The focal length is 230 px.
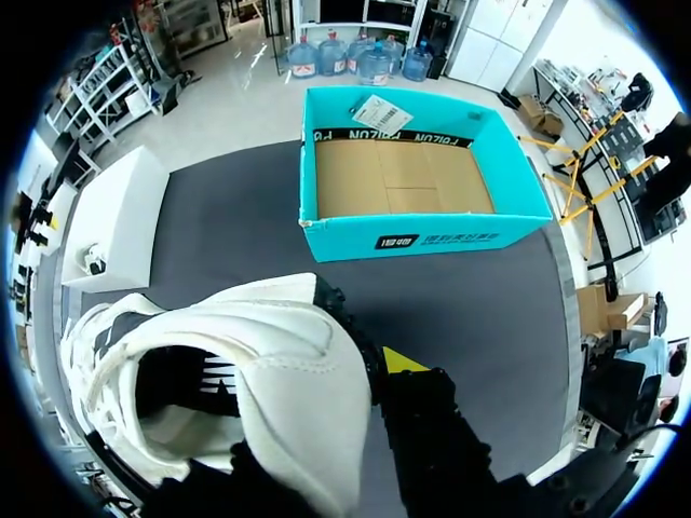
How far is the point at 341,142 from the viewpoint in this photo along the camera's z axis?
0.452 m

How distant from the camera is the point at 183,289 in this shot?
1.141 feet

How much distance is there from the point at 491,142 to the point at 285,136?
1489 millimetres

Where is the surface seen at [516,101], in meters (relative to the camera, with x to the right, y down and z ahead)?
(2.066, -2.185, 1.882)

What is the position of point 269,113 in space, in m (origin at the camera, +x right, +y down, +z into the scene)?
(-0.775, -1.275, 1.477)

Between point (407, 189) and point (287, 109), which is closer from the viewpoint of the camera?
point (407, 189)

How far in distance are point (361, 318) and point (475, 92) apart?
9.891ft

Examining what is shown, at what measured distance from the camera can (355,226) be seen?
25.8cm

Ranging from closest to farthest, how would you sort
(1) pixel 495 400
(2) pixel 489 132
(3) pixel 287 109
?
(1) pixel 495 400
(2) pixel 489 132
(3) pixel 287 109

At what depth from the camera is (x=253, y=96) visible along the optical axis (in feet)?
5.081

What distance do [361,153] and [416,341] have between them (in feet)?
1.290

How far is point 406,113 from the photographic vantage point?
386 millimetres

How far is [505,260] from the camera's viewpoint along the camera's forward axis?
425 mm

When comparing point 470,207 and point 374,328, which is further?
point 470,207

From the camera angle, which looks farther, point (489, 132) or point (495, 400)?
point (489, 132)

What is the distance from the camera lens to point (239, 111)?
1486 mm

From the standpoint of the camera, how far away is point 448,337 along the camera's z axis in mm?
374

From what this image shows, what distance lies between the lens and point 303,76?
161.2 centimetres

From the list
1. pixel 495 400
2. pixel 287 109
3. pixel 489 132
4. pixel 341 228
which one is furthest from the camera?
pixel 287 109

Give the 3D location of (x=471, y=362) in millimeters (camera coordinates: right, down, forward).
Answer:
(207, 182, 365)

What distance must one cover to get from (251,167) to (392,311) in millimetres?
423

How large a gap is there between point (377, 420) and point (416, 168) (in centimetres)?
50.4

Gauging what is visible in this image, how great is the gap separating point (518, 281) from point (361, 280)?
0.351 m
